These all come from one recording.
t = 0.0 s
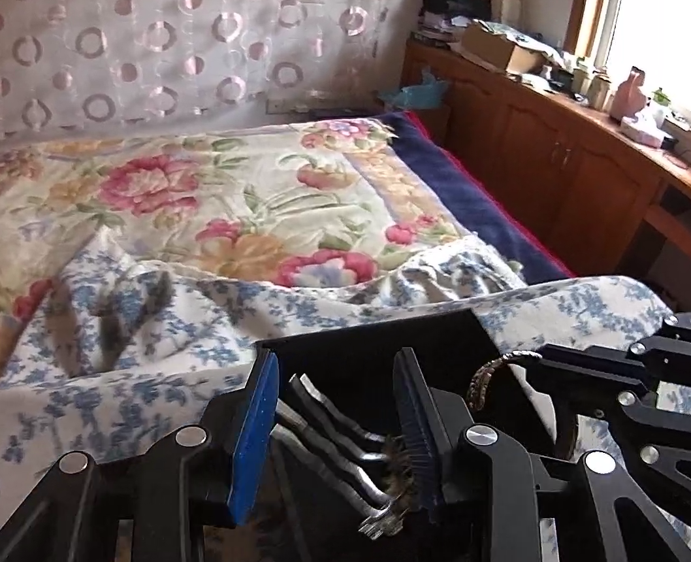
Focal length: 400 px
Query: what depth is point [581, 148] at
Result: 119.2 centimetres.
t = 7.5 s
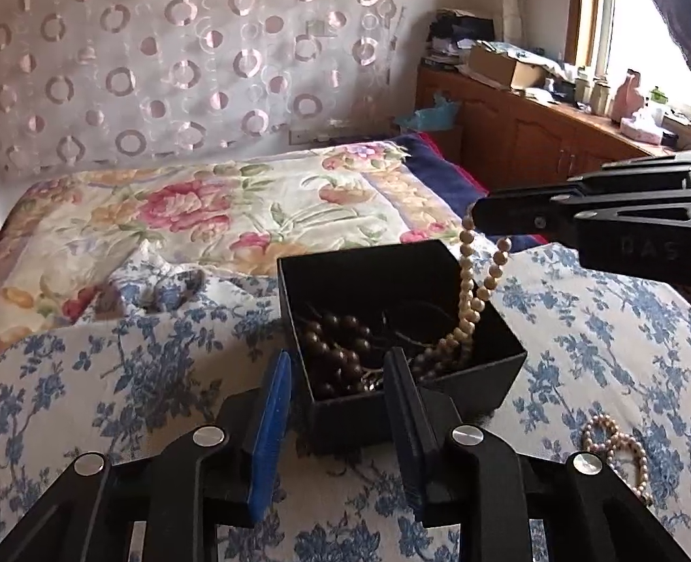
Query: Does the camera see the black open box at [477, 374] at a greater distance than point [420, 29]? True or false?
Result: False.
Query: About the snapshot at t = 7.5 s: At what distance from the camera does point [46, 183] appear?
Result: 106.0 centimetres.
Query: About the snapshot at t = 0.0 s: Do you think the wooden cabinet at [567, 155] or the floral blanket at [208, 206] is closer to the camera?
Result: The floral blanket.
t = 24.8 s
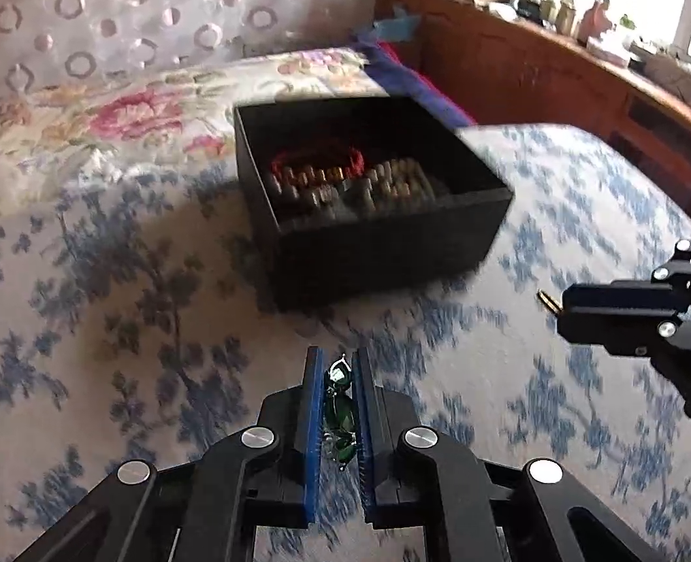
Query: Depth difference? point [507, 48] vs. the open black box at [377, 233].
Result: 113.1 centimetres.
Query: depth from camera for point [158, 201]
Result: 24.9 centimetres.
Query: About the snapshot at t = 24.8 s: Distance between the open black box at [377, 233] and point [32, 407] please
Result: 19.0 centimetres.
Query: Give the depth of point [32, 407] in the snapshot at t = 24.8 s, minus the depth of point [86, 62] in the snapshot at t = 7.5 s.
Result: -126.0 centimetres.
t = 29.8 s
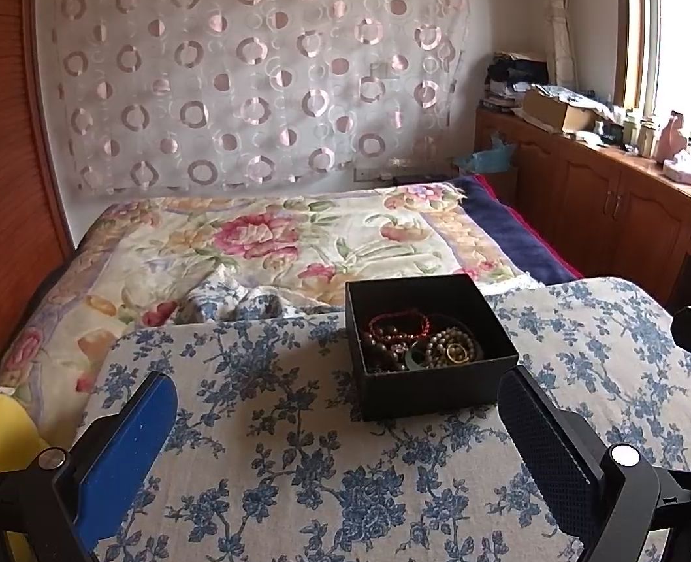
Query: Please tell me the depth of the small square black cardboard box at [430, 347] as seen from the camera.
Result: 35.8 centimetres.
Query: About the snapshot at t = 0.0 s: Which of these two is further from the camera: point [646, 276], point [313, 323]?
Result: Point [646, 276].
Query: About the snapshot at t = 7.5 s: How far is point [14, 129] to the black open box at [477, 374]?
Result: 225.5 centimetres.
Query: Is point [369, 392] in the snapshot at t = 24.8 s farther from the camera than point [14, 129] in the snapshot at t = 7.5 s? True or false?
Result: False.
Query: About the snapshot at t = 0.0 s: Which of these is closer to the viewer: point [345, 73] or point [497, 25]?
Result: Point [497, 25].
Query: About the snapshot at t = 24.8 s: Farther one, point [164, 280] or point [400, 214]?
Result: Point [164, 280].
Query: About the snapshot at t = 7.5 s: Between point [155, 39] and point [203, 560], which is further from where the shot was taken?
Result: Point [155, 39].
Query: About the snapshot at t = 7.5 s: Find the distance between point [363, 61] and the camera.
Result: 191.1 centimetres.
